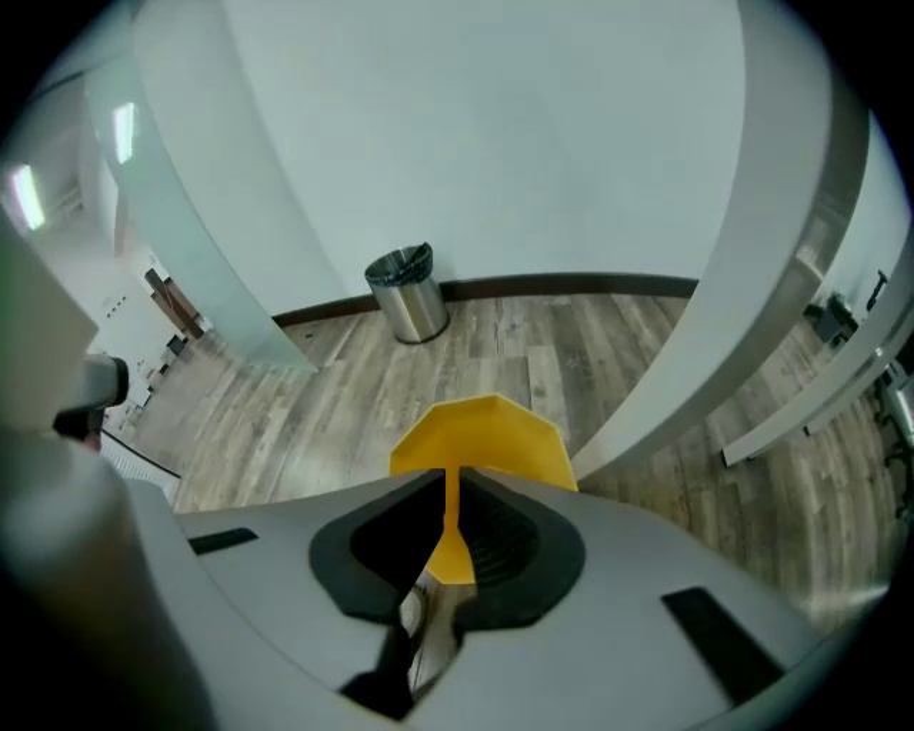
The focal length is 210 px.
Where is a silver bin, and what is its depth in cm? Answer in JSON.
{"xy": [407, 293], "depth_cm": 66.3}
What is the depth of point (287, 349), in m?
0.742
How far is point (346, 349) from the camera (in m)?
0.895
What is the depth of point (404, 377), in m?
0.723
